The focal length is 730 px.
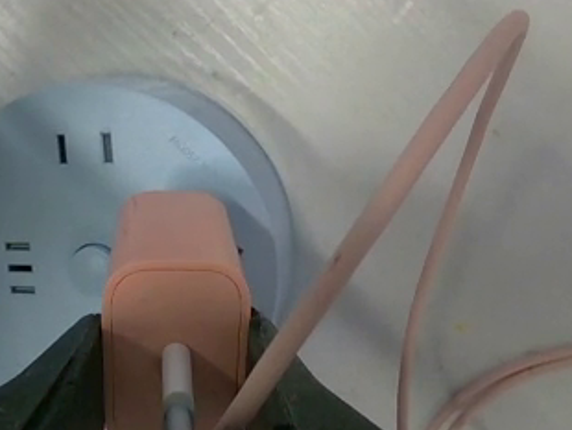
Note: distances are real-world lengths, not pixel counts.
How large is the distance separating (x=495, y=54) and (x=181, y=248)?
106 mm

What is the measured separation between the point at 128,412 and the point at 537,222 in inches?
5.74

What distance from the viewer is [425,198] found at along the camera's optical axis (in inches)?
8.13

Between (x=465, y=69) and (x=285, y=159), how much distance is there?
0.174 ft

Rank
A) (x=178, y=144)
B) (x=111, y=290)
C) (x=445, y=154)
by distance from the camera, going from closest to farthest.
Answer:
(x=111, y=290), (x=178, y=144), (x=445, y=154)

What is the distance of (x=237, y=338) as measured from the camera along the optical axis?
13.6cm

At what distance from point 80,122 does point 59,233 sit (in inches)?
1.20

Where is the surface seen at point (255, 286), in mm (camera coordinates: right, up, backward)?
(-8, -19, -187)

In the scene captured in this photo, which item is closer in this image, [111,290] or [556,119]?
[111,290]

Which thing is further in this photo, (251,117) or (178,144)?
(251,117)

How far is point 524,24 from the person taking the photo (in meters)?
0.194

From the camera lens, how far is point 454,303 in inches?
8.35

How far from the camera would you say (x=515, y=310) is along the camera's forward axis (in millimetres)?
210

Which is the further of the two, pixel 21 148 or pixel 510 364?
pixel 510 364

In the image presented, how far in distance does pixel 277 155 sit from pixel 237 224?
33mm

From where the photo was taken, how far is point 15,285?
195 mm

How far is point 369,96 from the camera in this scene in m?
0.201

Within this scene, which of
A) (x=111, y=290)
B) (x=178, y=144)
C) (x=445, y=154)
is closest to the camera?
(x=111, y=290)

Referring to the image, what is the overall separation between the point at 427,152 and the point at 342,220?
1.17 inches

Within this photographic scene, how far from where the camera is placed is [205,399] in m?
0.096

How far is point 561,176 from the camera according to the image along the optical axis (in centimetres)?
20.1

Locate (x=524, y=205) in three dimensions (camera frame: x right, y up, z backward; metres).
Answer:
(0.064, 0.002, -0.204)

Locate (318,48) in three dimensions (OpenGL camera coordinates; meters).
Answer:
(0.008, 0.045, -0.200)
